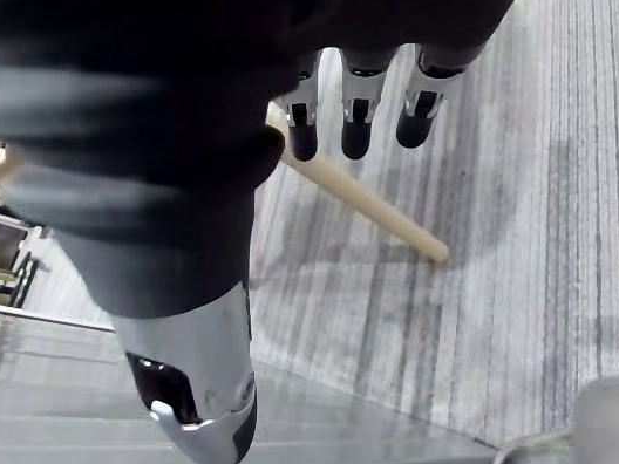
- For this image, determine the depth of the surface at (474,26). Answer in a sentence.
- Looking through the camera, the surface at (474,26) is about 0.079 m away.
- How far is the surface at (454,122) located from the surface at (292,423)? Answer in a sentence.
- Between the surface at (454,122) and the surface at (292,423), the distance is 0.398 m.
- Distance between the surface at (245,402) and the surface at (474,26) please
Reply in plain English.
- Straight-line distance, the surface at (245,402) to the surface at (474,26): 0.099 m.
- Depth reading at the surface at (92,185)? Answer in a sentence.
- The scene depth at the surface at (92,185) is 0.052 m.
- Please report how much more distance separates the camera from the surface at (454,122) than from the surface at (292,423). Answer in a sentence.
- The distance from the camera to the surface at (454,122) exceeds that to the surface at (292,423) by 0.196 m.
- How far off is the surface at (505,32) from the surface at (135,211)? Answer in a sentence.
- The surface at (505,32) lies at a distance from the surface at (135,211) of about 0.548 m.
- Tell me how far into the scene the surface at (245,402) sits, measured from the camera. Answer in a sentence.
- The distance from the camera to the surface at (245,402) is 0.080 m.
